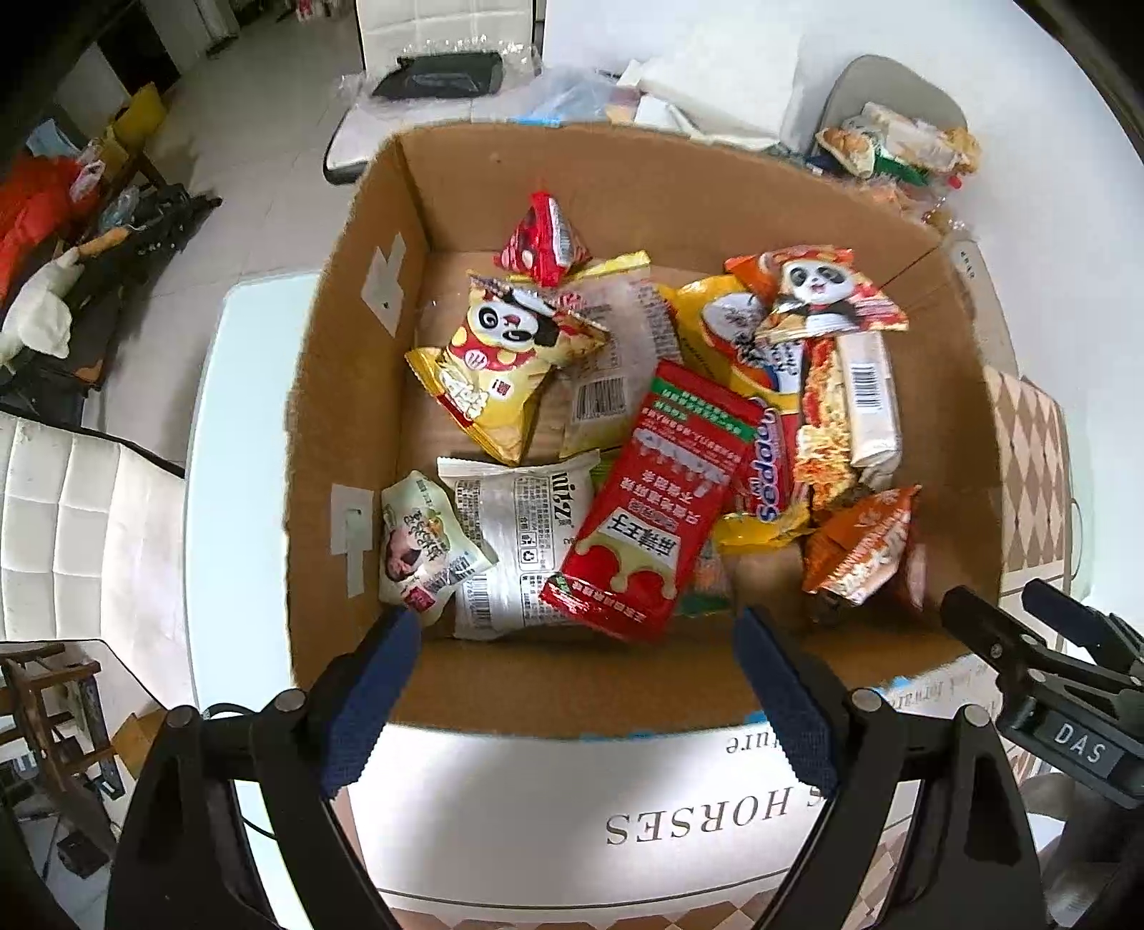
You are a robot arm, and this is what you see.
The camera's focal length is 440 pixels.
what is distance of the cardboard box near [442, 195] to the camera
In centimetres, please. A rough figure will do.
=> 19
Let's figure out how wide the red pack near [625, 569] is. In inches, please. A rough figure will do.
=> 2
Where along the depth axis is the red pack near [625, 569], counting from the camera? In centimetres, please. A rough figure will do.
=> 20
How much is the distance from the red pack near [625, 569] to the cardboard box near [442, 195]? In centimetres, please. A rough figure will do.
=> 22
